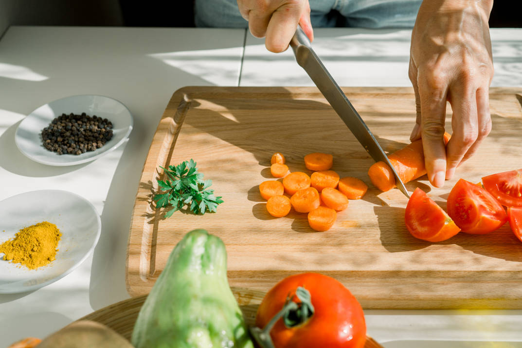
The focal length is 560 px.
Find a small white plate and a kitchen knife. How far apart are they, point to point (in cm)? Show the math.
Small white plate: pixel (75, 107), depth ~ 57.8 cm
Kitchen knife: pixel (339, 101), depth ~ 52.4 cm
Gap in the image plane ~ 27.2 cm
Depth gap = 57.8 - 52.4 = 5.4 cm
Total distance = sqrt(gap in the image plane**2 + depth gap**2) = sqrt(27.2**2 + 5.4**2) = 27.7 cm
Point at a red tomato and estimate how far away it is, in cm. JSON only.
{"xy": [520, 187], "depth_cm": 48.2}
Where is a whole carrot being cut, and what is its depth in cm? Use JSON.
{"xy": [402, 166], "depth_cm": 50.2}
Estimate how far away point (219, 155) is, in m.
0.537
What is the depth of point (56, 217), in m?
0.472
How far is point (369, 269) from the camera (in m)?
0.445
